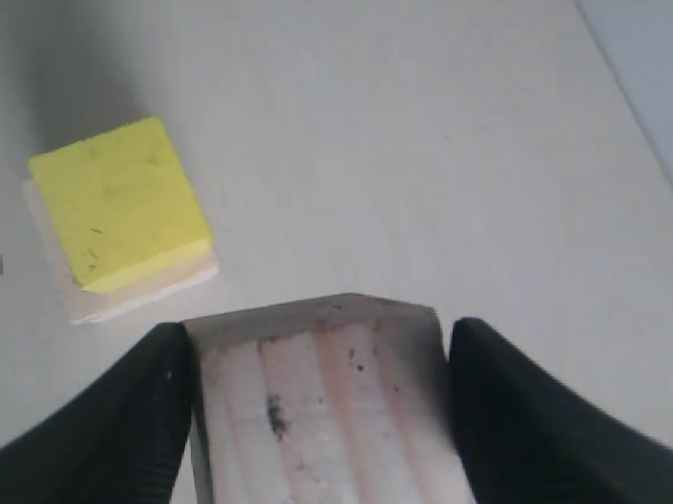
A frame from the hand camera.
| the yellow cube at (124,210) grip opening | 5.8 cm |
| camera-to-yellow cube at (124,210) distance | 25.2 cm |
